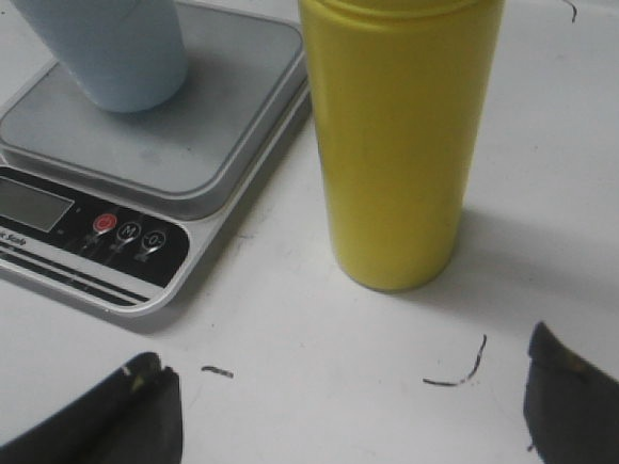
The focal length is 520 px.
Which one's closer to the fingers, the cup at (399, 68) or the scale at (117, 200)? the cup
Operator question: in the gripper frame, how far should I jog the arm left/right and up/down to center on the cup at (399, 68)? 1.4 cm right / 6.5 cm up
